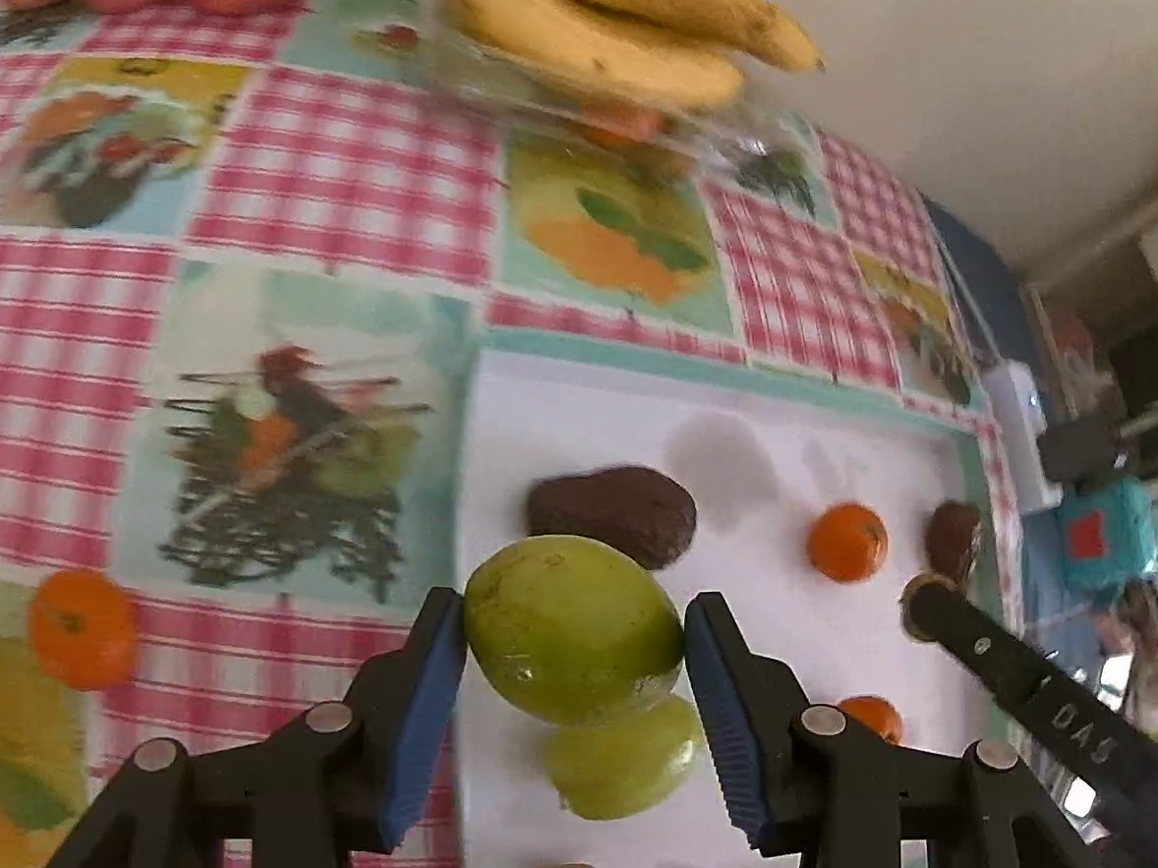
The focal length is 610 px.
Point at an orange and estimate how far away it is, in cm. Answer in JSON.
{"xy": [849, 542], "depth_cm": 23.4}
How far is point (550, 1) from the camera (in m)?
0.217
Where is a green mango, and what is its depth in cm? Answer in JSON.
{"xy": [574, 630], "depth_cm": 10.3}
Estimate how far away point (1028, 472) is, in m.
0.359
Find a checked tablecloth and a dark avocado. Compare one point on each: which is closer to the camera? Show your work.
Checked tablecloth: pixel (323, 185), depth ≈ 21.9 cm
Dark avocado: pixel (613, 515), depth ≈ 19.3 cm
Compare the depths: 19.3 < 21.9
Closer to the camera: dark avocado
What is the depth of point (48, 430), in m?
0.151
